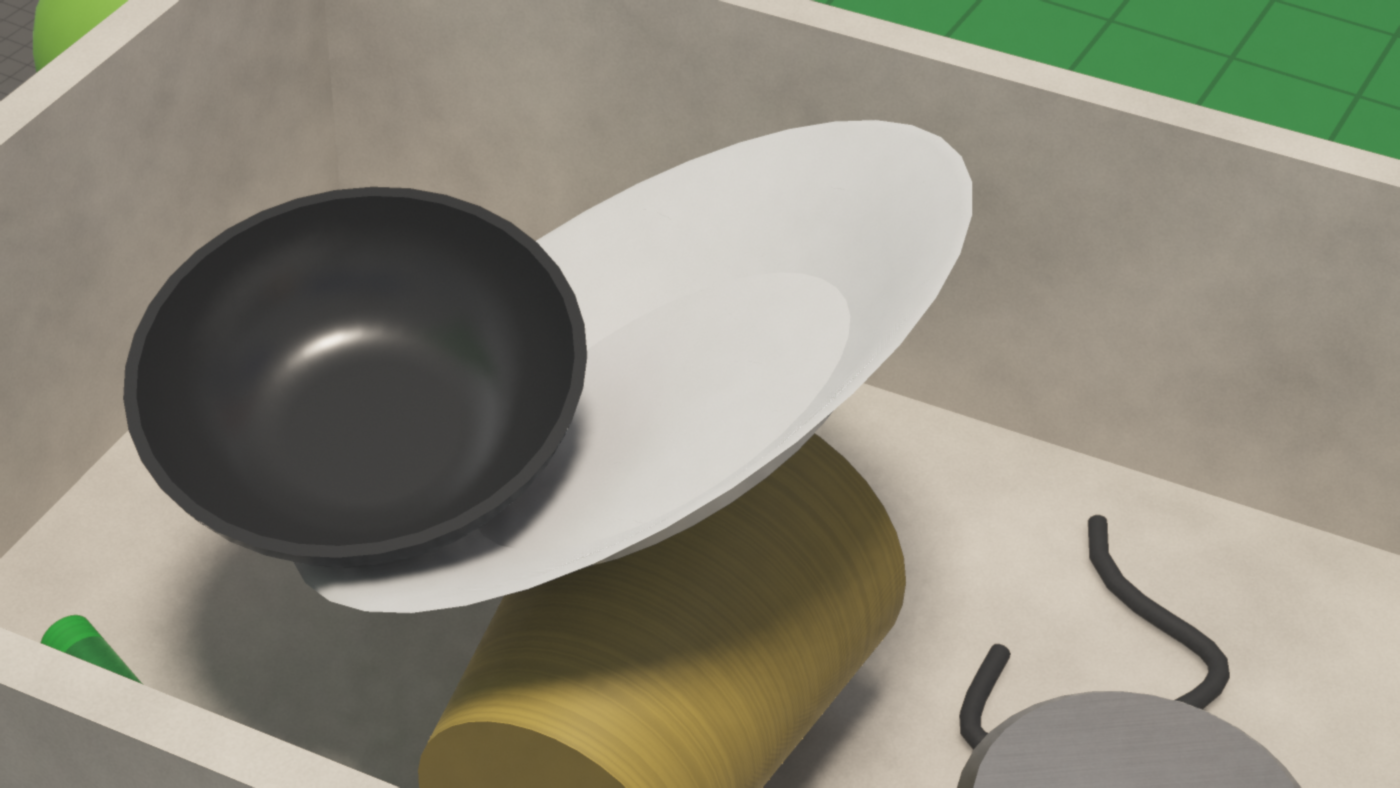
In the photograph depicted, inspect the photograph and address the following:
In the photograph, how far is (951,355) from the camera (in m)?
0.68

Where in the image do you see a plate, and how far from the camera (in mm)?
[707, 345], 564 mm

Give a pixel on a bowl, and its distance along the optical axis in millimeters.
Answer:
(356,375), 571 millimeters

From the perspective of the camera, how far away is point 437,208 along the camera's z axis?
56.8 cm

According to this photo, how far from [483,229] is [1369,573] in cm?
26.6

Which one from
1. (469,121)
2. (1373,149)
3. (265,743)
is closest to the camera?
(265,743)

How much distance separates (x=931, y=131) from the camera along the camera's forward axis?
0.64 m

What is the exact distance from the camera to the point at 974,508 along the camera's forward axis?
0.66 m

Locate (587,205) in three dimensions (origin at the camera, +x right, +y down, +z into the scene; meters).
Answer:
(-0.034, -0.057, 0.707)

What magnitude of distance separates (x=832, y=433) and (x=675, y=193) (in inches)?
4.17

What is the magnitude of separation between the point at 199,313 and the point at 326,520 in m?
0.06

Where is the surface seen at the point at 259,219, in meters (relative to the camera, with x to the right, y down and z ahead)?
(-0.106, -0.042, 0.566)

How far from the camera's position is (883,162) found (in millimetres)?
564

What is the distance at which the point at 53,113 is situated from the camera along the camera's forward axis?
59.4 cm

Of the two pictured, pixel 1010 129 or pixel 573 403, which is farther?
pixel 1010 129

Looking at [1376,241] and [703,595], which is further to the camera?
[1376,241]

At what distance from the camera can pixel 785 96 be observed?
2.135 ft

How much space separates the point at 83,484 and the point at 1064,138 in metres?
0.29

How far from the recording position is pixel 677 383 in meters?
0.56
